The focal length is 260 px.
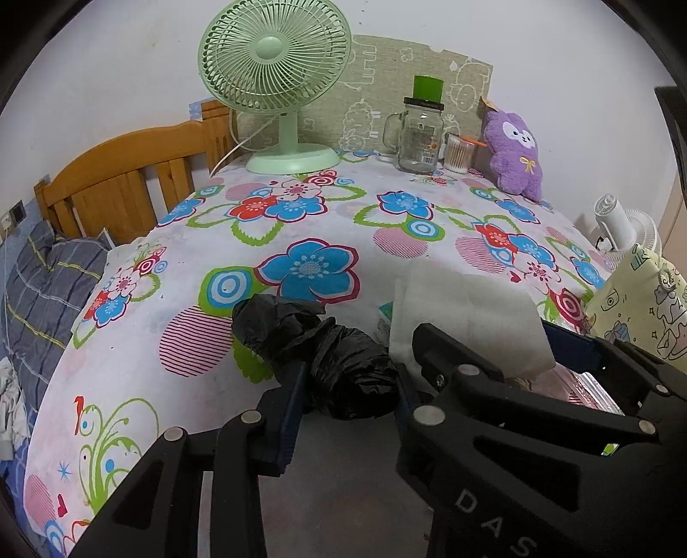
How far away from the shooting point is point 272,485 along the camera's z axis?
3.88 inches

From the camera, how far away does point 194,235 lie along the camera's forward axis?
0.804 feet

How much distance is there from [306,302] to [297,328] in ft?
0.068

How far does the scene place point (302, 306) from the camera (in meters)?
0.138

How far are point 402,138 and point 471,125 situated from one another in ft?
0.775

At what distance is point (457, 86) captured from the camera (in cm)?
39.6

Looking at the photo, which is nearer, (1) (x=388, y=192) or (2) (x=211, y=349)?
(2) (x=211, y=349)

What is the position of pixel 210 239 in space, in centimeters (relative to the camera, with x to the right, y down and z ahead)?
(-13.9, -6.1, 23.9)

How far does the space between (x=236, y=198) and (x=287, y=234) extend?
131 millimetres

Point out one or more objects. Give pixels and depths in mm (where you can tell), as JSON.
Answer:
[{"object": "glass mug jar", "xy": [419, 135]}, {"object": "wooden headboard", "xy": [120, 180]}, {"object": "flowered tablecloth", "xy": [300, 223], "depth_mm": 264}, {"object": "purple plush toy", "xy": [515, 154], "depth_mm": 387}, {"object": "crumpled black plastic bag", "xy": [326, 343], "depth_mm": 125}, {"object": "green desk fan", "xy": [278, 86], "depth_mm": 260}]

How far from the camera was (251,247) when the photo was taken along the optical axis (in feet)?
0.755

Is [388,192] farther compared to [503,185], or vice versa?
[503,185]

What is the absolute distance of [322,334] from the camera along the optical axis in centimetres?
13.0

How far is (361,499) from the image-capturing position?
0.096m

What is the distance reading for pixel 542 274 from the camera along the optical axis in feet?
0.749

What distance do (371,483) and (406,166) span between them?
1.502 ft

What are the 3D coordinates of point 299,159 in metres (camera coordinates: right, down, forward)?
(-0.077, -0.230, 0.384)

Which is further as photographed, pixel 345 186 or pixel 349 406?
pixel 345 186
